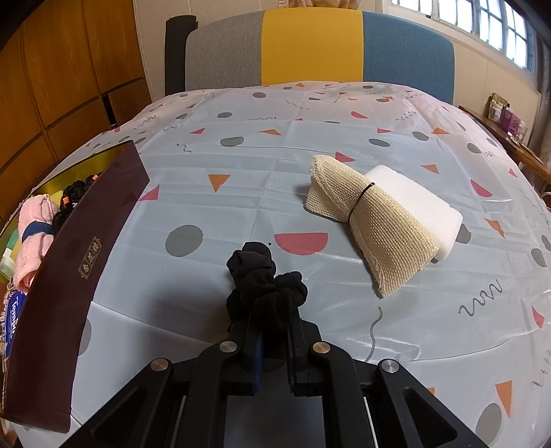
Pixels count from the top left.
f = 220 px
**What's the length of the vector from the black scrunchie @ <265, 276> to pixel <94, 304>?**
133 mm

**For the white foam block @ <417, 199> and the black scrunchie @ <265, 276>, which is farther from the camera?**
the white foam block

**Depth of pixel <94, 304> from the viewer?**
114 mm

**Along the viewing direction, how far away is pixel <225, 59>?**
713 mm

